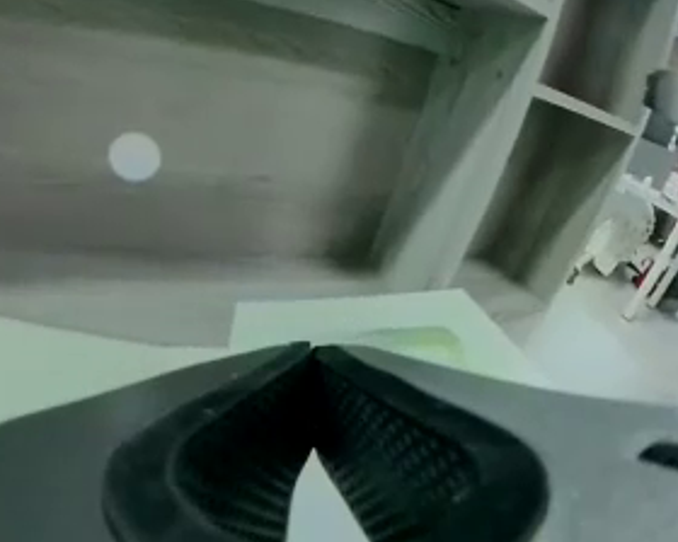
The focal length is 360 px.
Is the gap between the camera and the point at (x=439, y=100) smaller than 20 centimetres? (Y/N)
N
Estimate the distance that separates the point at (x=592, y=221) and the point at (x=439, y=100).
28.9 centimetres
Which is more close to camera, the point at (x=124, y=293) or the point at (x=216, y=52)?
The point at (x=216, y=52)
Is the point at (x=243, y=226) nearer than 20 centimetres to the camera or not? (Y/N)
N
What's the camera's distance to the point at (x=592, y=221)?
45.4 centimetres
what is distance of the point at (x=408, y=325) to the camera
32.2 centimetres
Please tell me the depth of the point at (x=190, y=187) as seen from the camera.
34.4 centimetres
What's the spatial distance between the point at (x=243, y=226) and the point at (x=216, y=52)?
19.0 centimetres
